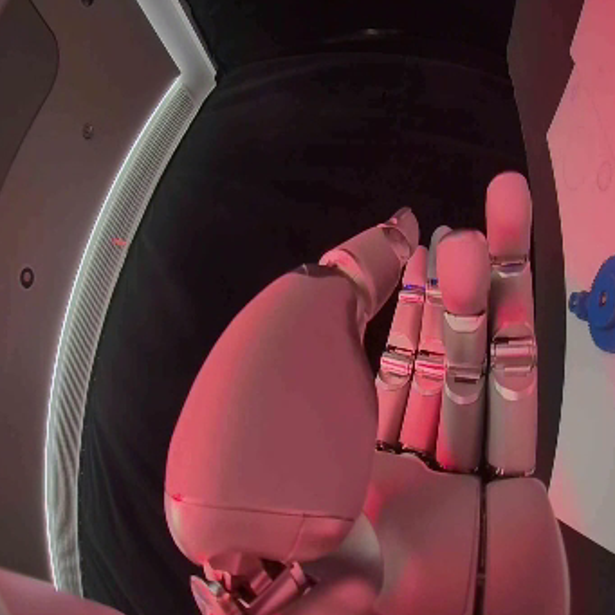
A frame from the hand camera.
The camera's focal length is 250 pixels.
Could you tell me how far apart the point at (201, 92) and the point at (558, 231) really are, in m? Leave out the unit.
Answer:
2.009
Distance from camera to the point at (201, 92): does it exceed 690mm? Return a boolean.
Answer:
true
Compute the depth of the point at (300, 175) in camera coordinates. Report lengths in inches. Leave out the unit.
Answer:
32.2
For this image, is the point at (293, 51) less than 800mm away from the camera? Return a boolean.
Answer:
false
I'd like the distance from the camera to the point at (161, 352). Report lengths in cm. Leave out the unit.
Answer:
86.3
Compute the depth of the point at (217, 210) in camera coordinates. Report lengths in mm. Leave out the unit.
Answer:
951
